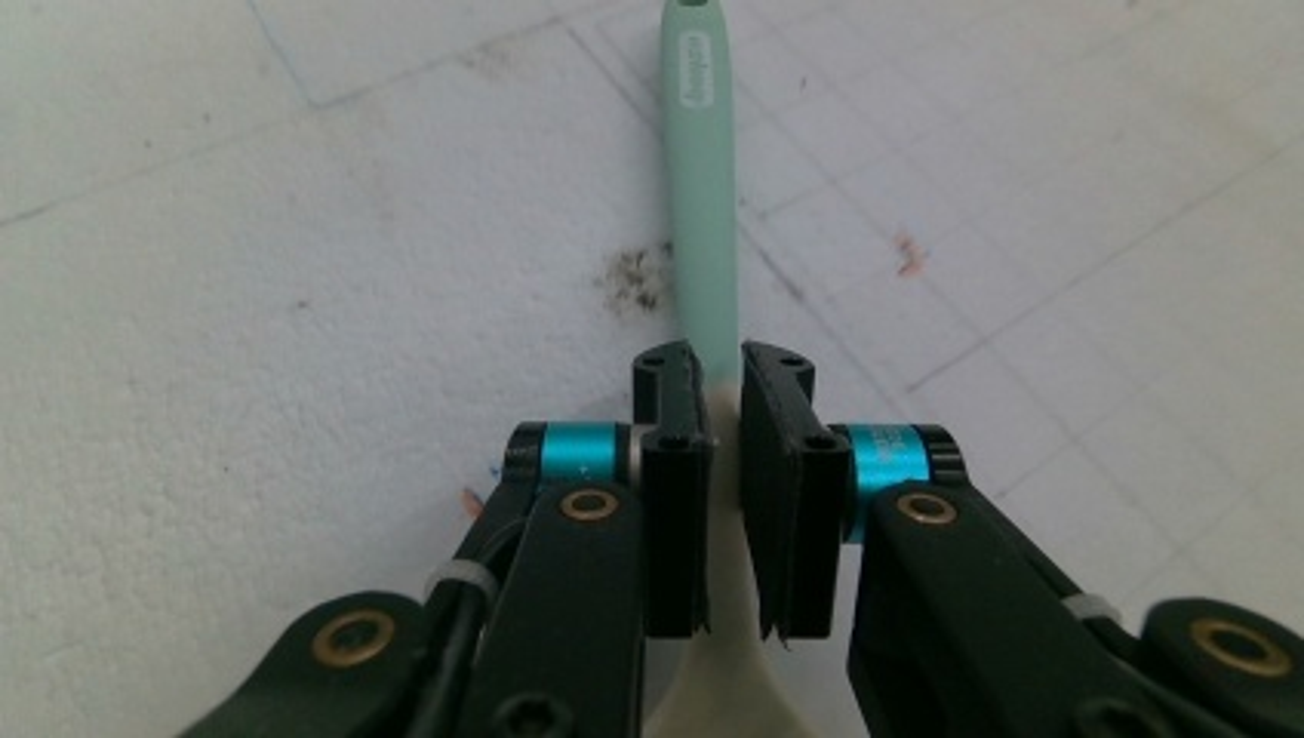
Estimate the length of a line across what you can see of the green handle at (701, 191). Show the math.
Physical size ≈ 1.2 cm
Edges: (672, 192), (733, 190)
Apparent size = √((733 - 672)² + (192 - 190)²) = 61 px
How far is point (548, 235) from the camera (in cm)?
14.1
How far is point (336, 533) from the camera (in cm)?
11.1
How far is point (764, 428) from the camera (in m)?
0.087
